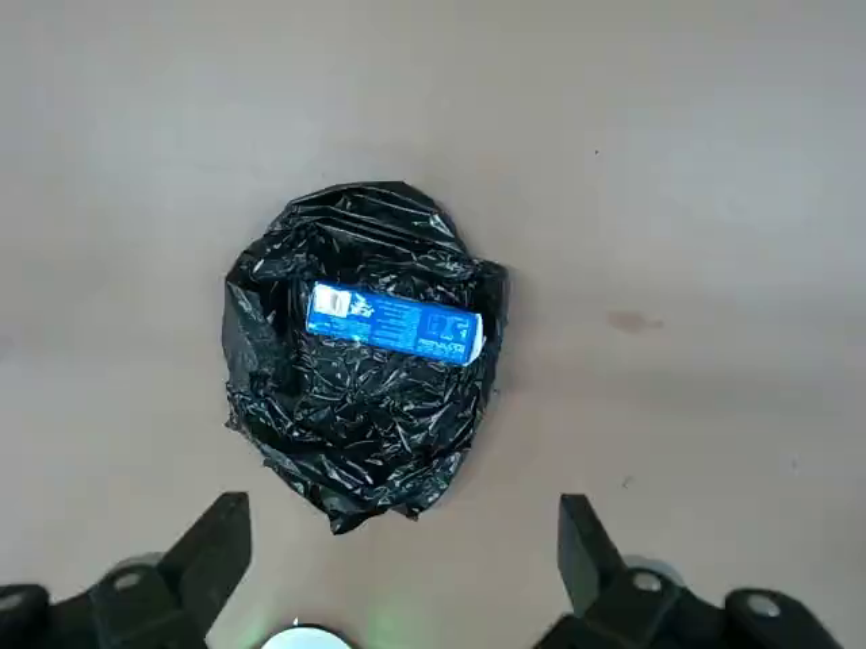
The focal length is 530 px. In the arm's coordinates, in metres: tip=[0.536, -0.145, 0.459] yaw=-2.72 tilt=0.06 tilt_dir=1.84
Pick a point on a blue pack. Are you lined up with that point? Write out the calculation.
Blue pack: pixel (437, 331)
Spot straight below the gripper: (437, 308)
Error right in the picture ≈ 0.000 m
Error up in the picture ≈ -0.024 m
Picture right, in the arm's axes = (cos(yaw), sin(yaw)) = (cos(-2.72), sin(-2.72)) = (-0.912, -0.409)
Picture up, in the arm's axes = (-sin(yaw), cos(yaw)) = (0.409, -0.912)
Move = error right × picture right + error up × picture up = 0.000 × (-0.912, -0.409) + (-0.024) × (0.409, -0.912) = (-0.010, 0.022) m
New position = tip + move = (0.536, -0.145) + (-0.010, 0.022) = (0.526, -0.123) m
Length of the move = √((-0.010)² + 0.022²) = 0.024 m
Lined up (within 0.02 m)? 0.024 ≥ 0.02, so no
